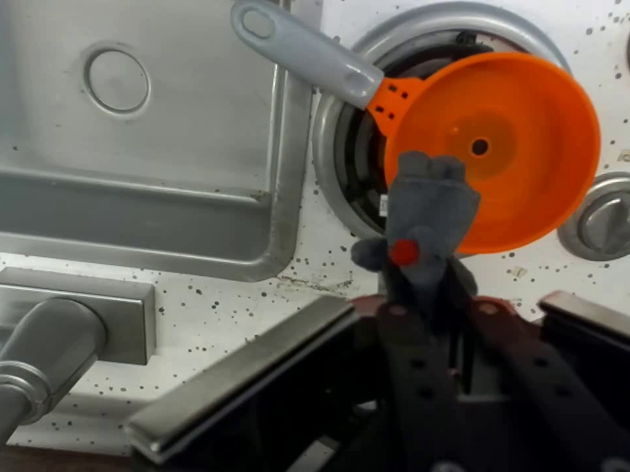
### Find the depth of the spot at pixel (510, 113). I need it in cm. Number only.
20.6

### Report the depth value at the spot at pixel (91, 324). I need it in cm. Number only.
28.5

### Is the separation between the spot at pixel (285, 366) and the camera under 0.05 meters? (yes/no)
No.

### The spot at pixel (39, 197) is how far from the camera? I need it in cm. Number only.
31.5

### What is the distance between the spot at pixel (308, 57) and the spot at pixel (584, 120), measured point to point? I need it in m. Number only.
0.114

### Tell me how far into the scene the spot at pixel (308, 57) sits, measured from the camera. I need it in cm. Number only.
18.6

